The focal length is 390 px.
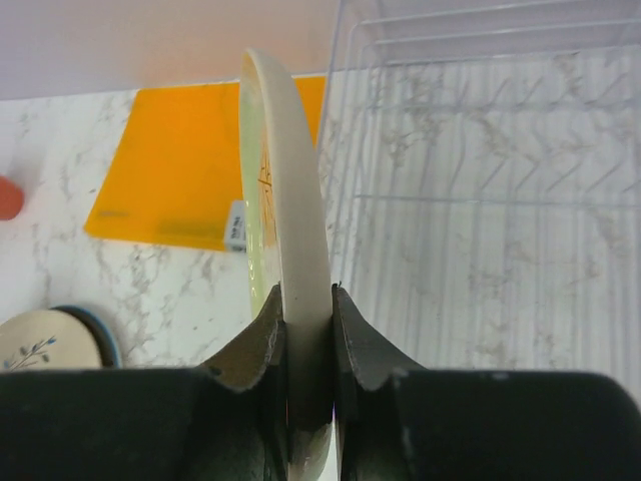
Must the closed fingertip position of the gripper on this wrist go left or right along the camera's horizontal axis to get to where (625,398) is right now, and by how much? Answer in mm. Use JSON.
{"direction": "right", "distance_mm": 28}

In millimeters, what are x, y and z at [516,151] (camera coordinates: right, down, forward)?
(210, -95, 412)

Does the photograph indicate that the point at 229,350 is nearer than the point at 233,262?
Yes

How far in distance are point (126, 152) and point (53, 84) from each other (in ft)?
0.669

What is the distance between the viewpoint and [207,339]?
1.512 feet

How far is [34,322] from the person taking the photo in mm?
491

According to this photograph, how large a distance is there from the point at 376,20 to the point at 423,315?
12.38 inches

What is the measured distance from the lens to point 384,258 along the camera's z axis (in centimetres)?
42.5

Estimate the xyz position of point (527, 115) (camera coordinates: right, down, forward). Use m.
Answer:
(0.225, -0.135, 0.418)

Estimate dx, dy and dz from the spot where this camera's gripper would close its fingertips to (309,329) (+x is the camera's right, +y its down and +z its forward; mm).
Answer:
(0, 2, -45)

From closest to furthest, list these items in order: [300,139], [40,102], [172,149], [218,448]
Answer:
[218,448] → [300,139] → [172,149] → [40,102]

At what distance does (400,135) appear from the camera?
17.96 inches

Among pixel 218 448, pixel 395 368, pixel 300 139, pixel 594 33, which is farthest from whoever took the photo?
pixel 594 33

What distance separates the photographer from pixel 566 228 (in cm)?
37.9

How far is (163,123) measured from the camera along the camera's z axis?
0.566 meters

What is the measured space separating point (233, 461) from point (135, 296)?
20.01 inches

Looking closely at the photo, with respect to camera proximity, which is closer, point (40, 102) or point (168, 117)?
point (168, 117)

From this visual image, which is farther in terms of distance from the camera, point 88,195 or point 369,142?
point 88,195

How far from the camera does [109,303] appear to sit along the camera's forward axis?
1.695ft

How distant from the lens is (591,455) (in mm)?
30

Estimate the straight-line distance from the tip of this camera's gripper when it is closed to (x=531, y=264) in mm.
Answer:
313

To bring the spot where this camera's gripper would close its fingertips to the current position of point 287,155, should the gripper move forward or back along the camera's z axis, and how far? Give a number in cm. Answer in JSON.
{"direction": "back", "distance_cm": 3.7}

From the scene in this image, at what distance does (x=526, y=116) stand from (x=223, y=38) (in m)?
0.364

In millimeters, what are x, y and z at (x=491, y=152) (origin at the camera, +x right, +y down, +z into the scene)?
(186, -95, 420)

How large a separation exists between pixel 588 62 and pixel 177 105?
0.517m

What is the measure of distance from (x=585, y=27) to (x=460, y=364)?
0.358 m

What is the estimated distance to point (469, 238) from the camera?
0.404 metres
